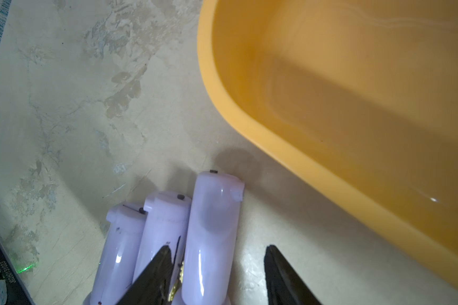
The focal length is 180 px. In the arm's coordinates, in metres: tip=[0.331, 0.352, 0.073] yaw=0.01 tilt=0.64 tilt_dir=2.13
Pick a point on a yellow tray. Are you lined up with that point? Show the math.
Yellow tray: pixel (342, 83)
Where the gripper would land if lowered straight down: (239, 233)
Offset right in the image ≈ 0.071 m
Offset up in the image ≈ 0.099 m
Image right, in the arm's axes = (cos(yaw), sin(yaw)) = (cos(0.01), sin(0.01)) = (1.000, 0.010)
Image up, in the arm's axes = (-sin(yaw), cos(yaw)) = (-0.010, 1.000)
Move = offset right × image right + offset up × image up = 0.071 × (1.000, 0.010) + 0.099 × (-0.010, 1.000) = (0.070, 0.100) m
Target = tip + move = (0.331, 0.352) + (0.070, 0.100) = (0.401, 0.452) m
Length of the move = √(0.070² + 0.100²) = 0.122 m
Lined up (within 0.02 m)? 0.122 ≥ 0.02, so no
